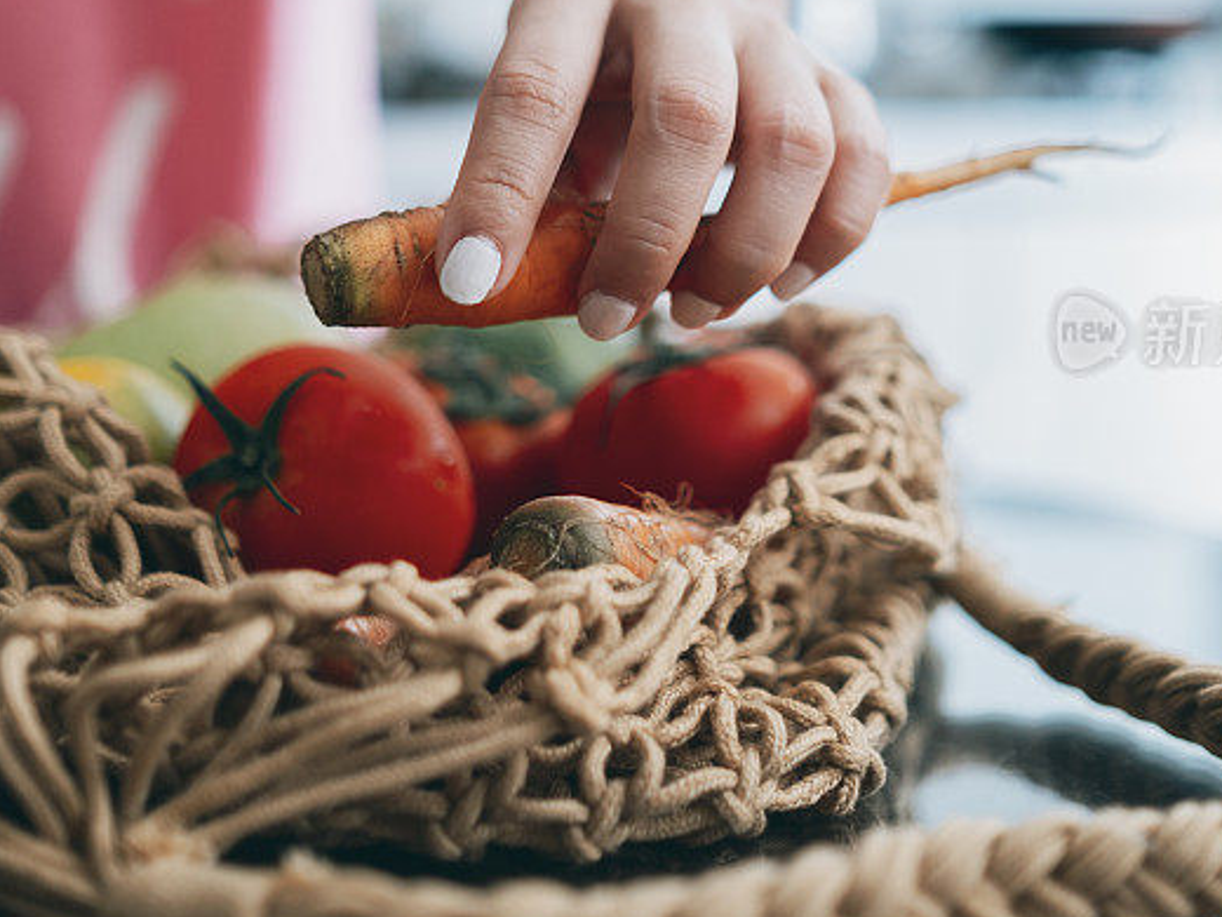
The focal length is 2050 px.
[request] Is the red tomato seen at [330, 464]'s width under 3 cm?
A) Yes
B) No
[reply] B) No
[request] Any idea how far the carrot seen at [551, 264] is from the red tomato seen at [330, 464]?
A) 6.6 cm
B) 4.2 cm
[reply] A) 6.6 cm
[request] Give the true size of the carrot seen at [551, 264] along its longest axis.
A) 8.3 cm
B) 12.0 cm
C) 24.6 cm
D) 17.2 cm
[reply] D) 17.2 cm
